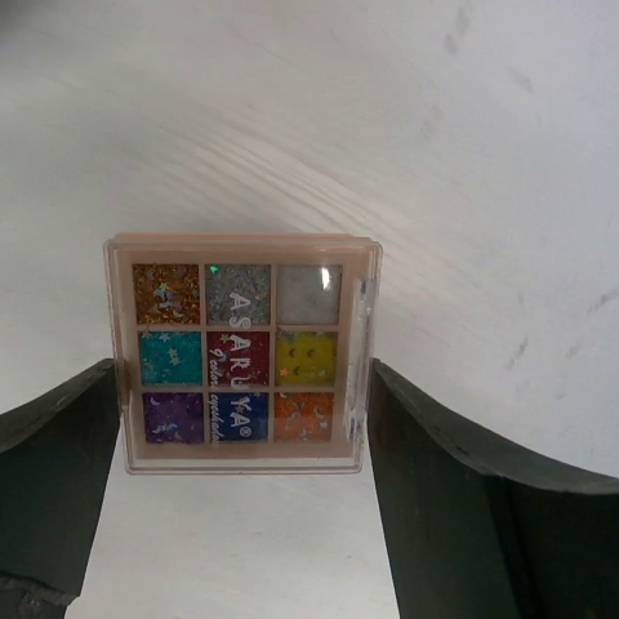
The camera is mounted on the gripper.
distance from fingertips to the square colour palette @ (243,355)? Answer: 8 mm
